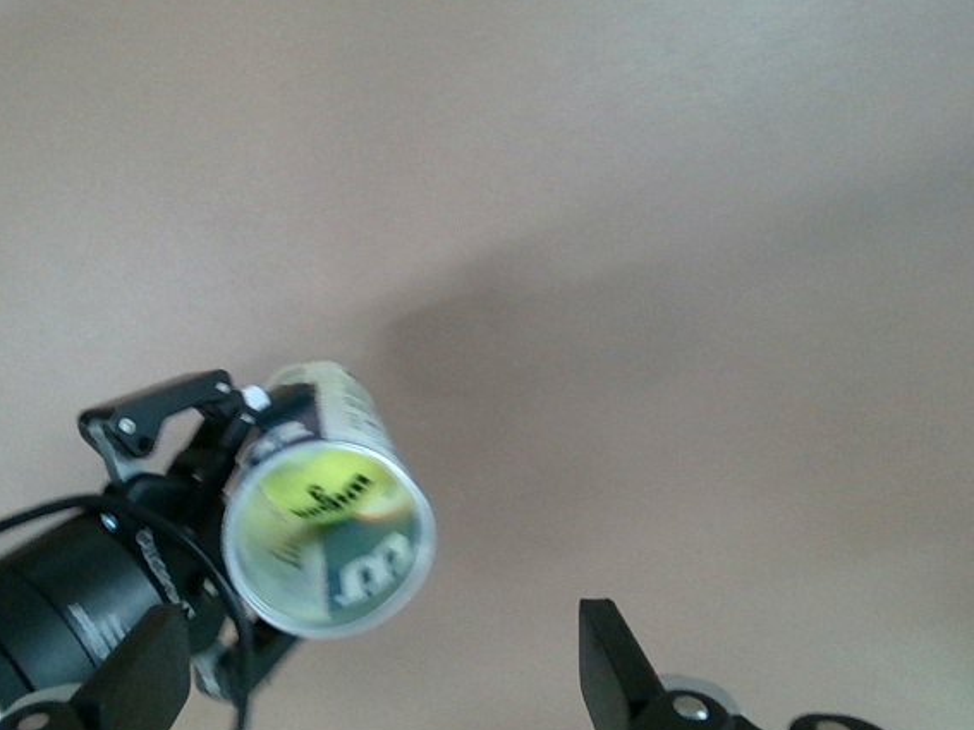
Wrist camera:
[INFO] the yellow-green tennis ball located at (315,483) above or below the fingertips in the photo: above
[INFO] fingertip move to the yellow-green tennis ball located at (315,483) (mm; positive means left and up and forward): 34, 3, 105
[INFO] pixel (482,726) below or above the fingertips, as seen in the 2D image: below
